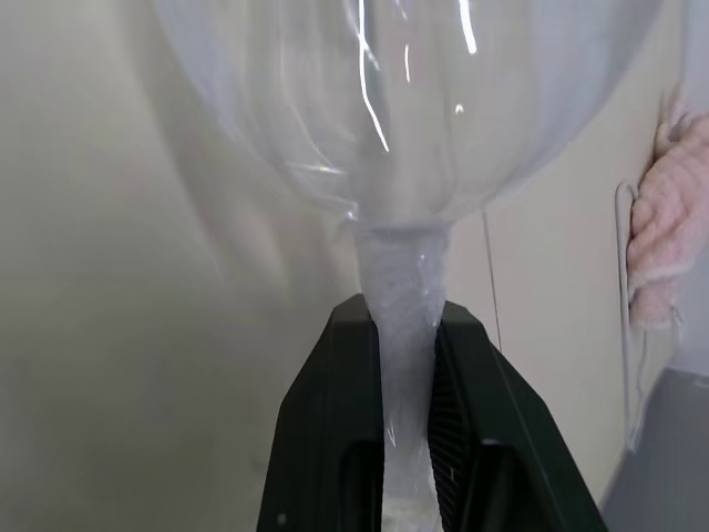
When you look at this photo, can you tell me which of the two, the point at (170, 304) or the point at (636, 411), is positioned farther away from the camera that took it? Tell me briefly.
the point at (636, 411)
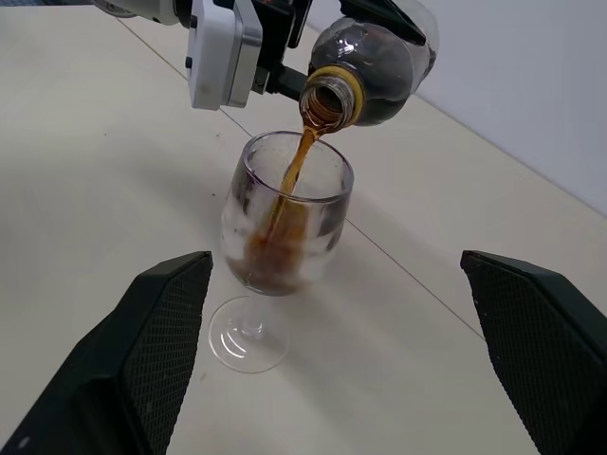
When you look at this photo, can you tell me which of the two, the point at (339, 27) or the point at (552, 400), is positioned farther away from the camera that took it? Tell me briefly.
the point at (339, 27)
